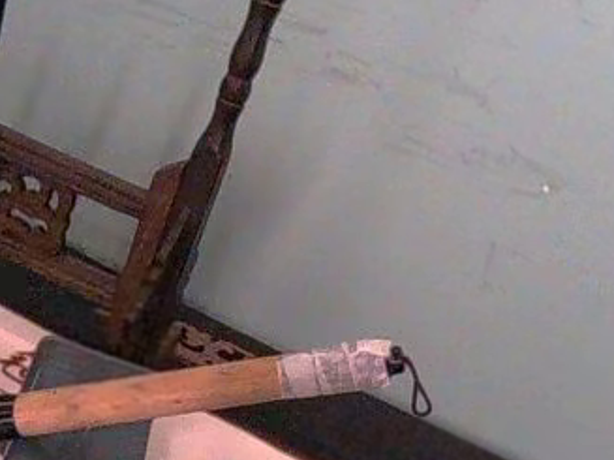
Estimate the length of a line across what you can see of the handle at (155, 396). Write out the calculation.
Actual size ≈ 11.3 cm
Opposite edges: (13, 419), (394, 360)
Size in pixels = √((394 − 13)² + (419 − 360)²) = 386 px
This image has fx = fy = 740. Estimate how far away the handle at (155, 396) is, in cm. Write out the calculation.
Depth = focal length × actual size / size in pixels = 740 × 11.3 / 386 = 21.7 cm
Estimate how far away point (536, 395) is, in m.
0.424
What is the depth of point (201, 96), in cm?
41.6
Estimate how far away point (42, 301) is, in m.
0.401
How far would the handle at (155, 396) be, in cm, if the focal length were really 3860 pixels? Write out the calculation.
Depth = focal length × actual size / size in pixels = 3860 × 11.3 / 386 = 113.0 cm
